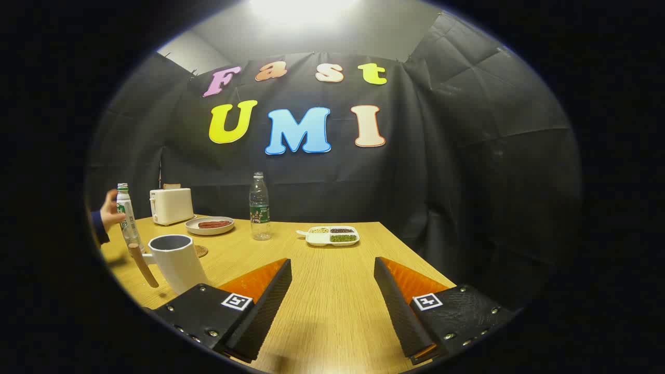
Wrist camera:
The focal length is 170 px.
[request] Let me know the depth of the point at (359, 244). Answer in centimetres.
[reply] 44.3 centimetres.
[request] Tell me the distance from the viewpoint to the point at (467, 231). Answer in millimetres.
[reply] It's about 551 millimetres away.
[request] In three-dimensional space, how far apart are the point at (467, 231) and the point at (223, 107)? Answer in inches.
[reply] Roughly 59.6 inches.
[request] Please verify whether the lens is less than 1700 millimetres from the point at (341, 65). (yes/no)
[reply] yes
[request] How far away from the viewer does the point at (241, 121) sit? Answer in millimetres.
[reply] The point at (241, 121) sits about 780 millimetres away.
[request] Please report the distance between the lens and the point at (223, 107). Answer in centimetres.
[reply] Roughly 75.4 centimetres from the viewpoint.
